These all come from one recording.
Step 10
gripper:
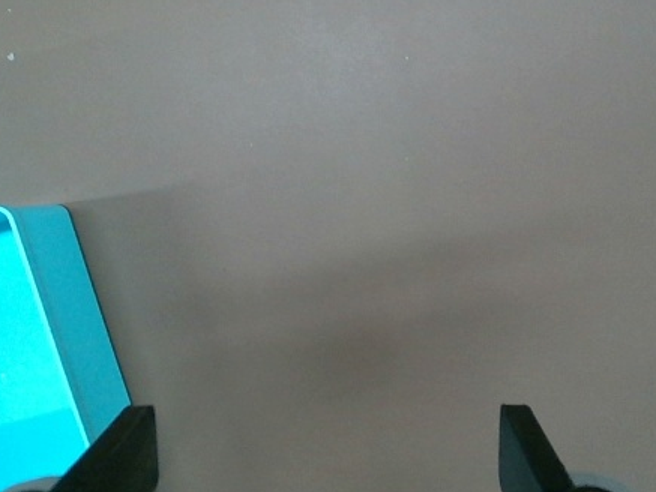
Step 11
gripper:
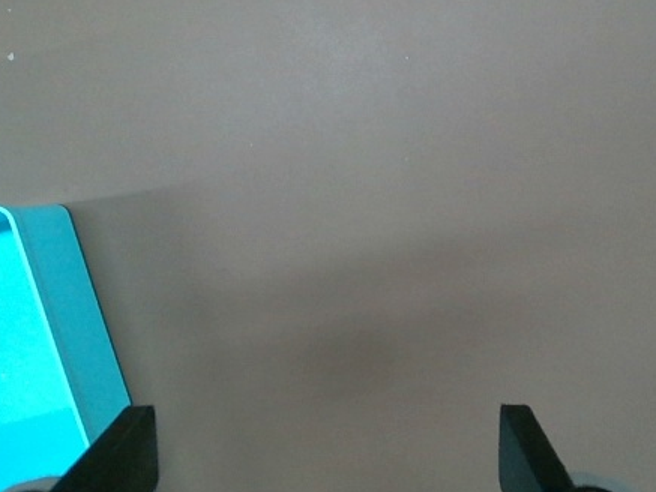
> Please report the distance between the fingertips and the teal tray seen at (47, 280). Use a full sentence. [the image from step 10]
The teal tray seen at (47, 280) is located 0.404m from the end effector's fingertips.
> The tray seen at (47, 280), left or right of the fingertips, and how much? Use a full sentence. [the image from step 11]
In the left-right direction, the tray seen at (47, 280) is displaced from the claw by 0.254m to the left.
